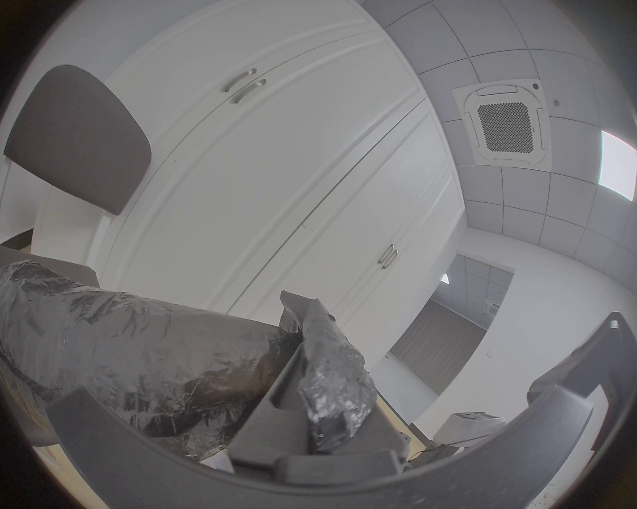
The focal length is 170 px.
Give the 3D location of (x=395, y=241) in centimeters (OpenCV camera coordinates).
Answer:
(34.5, -6.2, 71.8)

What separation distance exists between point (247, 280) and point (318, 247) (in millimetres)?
249

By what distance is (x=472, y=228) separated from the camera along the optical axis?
2150 millimetres

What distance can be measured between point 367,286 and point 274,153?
0.62 m

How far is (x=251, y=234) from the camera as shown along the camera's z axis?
460 mm

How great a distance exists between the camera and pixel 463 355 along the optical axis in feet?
13.11

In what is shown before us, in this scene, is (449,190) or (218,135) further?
(449,190)

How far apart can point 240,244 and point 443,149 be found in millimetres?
1047

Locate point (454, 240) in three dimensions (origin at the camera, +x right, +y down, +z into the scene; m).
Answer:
(2.006, -0.215, 2.114)

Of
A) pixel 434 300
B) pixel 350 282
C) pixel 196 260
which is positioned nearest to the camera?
pixel 196 260

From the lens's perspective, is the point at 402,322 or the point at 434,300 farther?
the point at 434,300

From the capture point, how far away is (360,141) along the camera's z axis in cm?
50.4

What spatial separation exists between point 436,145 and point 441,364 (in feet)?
21.38

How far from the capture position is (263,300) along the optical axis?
1.765 feet

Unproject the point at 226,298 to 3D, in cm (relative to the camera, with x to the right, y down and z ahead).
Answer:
(-28.0, 13.1, 48.1)

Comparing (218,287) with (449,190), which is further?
(449,190)

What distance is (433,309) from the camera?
528.8cm

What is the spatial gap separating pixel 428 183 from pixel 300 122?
2.154 feet

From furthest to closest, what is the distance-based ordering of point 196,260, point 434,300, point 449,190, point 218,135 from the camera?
point 434,300 > point 449,190 > point 196,260 > point 218,135

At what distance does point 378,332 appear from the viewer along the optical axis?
0.90 meters

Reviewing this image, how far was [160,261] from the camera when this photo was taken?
367mm

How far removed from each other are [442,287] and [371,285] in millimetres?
5197

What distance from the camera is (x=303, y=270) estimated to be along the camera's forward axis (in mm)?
565
